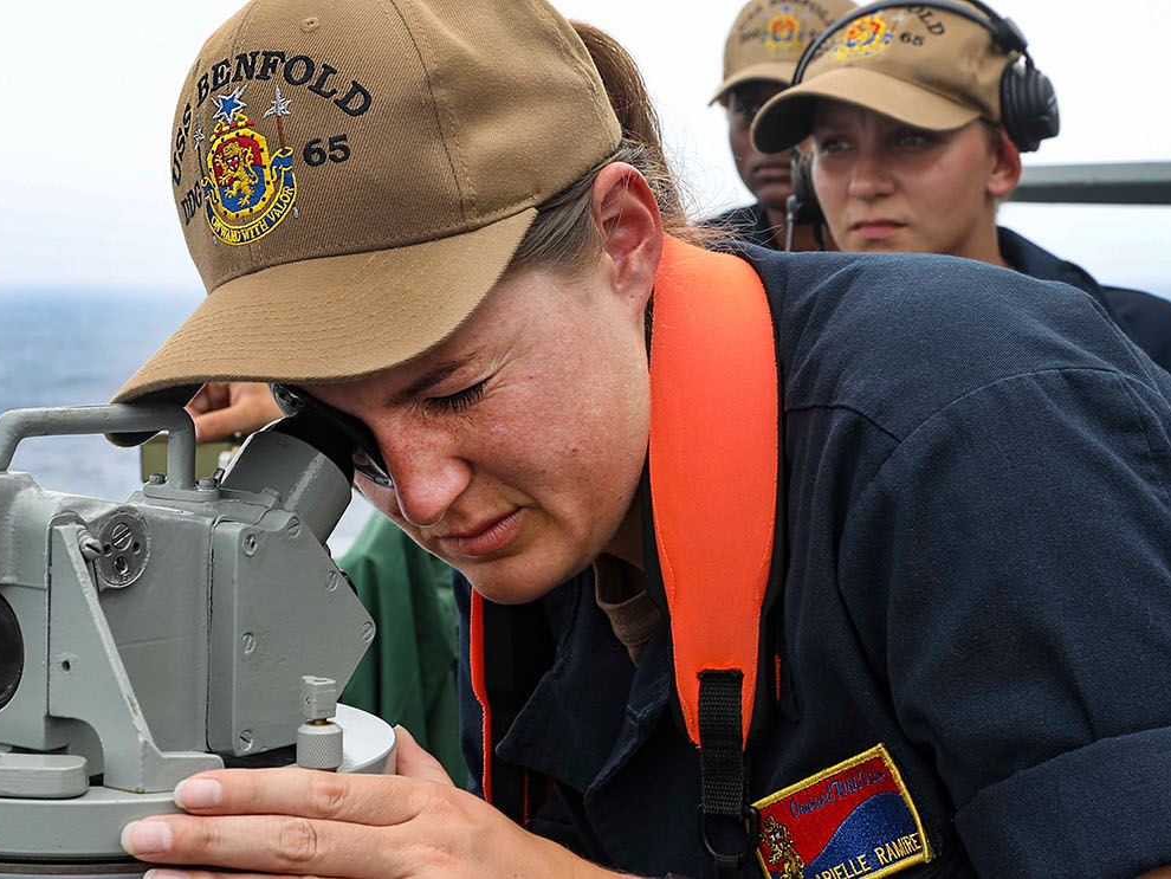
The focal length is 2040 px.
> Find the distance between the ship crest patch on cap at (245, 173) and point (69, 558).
16.5 centimetres
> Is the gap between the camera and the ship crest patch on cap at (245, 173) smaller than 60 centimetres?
no
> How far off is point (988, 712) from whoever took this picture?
70.5 centimetres
